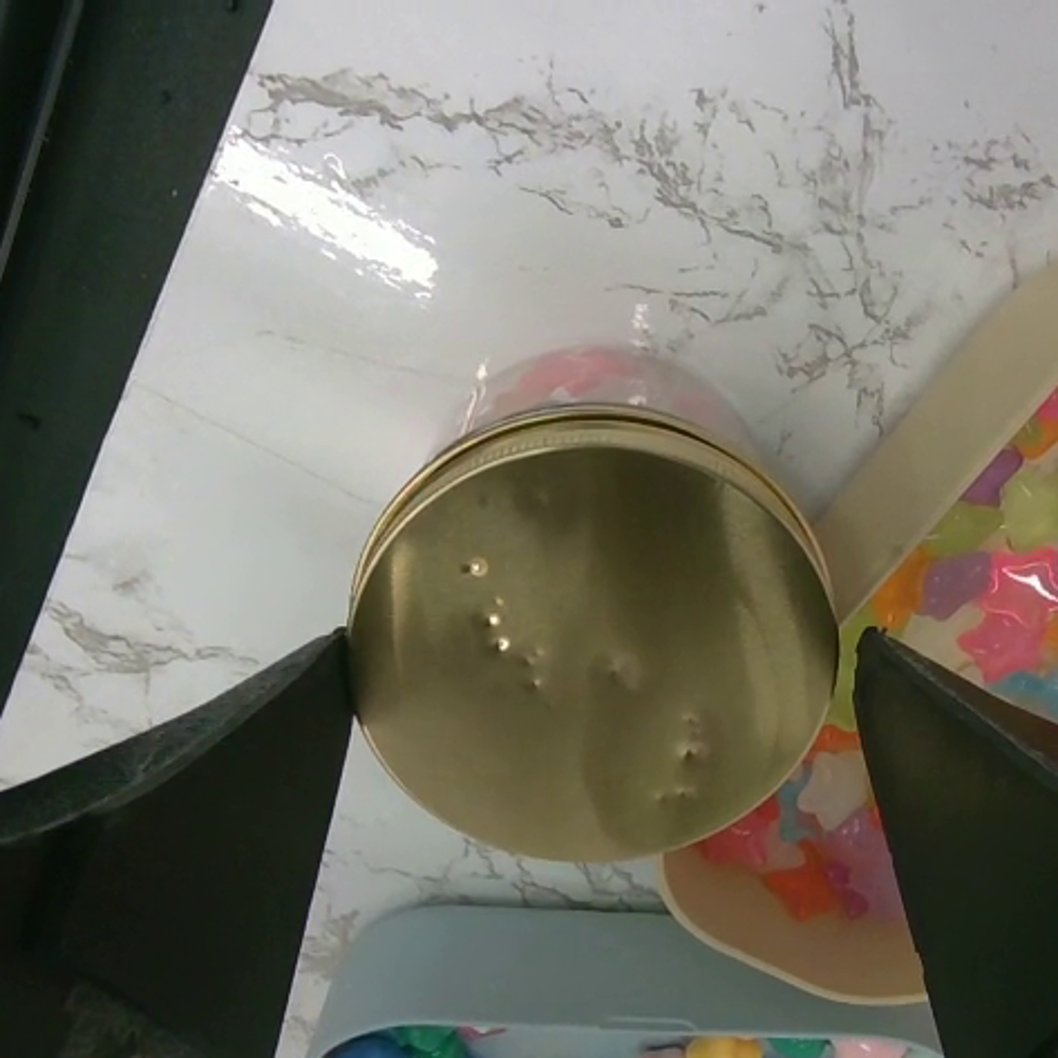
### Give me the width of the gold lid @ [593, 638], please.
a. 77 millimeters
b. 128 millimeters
a

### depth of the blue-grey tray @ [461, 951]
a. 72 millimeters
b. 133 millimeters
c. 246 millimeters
c

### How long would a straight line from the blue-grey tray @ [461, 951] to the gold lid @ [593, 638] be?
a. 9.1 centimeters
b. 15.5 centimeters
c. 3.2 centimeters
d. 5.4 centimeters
b

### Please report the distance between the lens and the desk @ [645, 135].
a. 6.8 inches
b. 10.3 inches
a

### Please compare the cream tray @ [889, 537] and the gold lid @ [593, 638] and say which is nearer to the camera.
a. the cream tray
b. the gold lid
b

